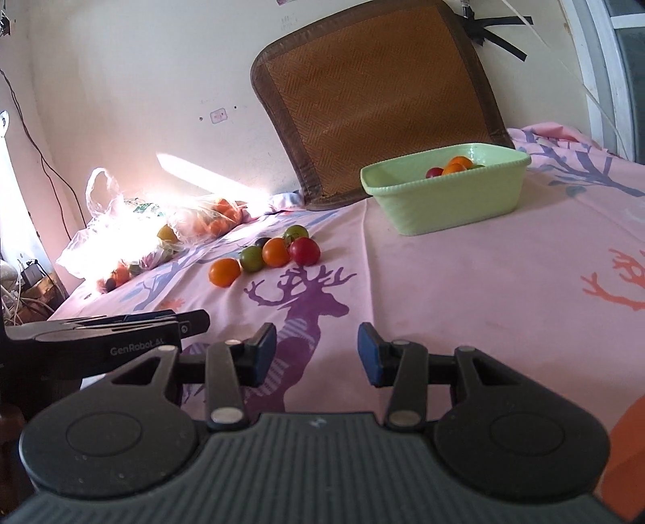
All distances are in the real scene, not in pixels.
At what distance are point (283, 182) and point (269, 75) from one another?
208 millimetres

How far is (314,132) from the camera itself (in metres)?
0.497

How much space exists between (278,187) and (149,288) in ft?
1.018

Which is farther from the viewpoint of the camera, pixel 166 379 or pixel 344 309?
pixel 344 309

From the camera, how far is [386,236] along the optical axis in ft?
0.963

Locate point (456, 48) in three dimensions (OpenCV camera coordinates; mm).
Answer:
(236, -355, 373)

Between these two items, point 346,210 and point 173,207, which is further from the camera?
point 173,207

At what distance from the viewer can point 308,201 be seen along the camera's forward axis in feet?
1.734

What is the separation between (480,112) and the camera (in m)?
0.417

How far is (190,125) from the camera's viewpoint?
531mm

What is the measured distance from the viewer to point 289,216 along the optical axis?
1.628 ft

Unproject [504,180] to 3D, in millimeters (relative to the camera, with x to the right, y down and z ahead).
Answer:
(169, -71, 226)

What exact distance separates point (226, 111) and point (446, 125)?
40.1 cm

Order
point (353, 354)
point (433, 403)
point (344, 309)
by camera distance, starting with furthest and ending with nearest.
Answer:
point (344, 309) > point (353, 354) > point (433, 403)

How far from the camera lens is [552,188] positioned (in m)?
0.263

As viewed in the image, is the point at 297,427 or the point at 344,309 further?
the point at 344,309

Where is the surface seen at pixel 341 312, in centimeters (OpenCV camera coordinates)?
(1.7, 3.7, 20.8)

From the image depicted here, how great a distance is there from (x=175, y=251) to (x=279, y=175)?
242mm

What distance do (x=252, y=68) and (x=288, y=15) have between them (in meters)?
0.123

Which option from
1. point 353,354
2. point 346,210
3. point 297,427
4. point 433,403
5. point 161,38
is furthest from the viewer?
point 161,38

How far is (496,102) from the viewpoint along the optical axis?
40.3cm

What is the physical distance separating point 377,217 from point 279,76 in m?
0.319

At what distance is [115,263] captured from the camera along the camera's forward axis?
19.19 inches
